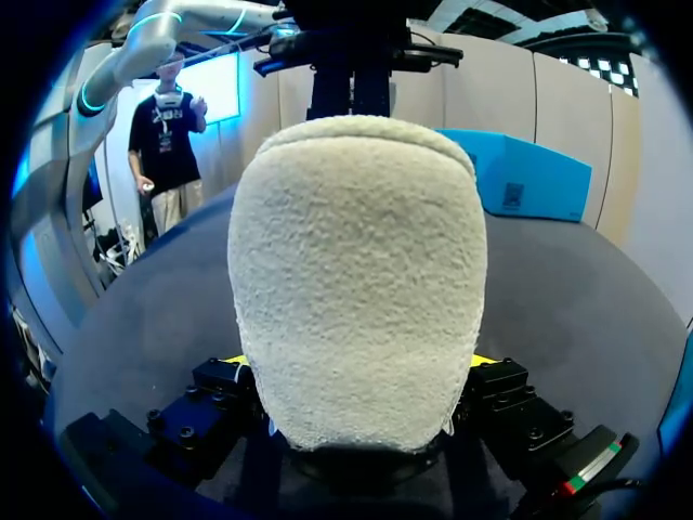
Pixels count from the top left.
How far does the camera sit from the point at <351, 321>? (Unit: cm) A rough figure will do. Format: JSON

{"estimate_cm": 5}

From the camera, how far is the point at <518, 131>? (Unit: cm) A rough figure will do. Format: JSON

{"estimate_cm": 127}

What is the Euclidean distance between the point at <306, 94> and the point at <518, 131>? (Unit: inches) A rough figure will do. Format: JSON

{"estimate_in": 66}

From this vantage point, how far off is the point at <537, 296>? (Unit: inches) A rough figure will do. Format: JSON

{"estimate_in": 7}

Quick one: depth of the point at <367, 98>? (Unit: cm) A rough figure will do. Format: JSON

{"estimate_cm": 11}

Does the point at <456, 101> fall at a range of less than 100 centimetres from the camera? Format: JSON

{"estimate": false}

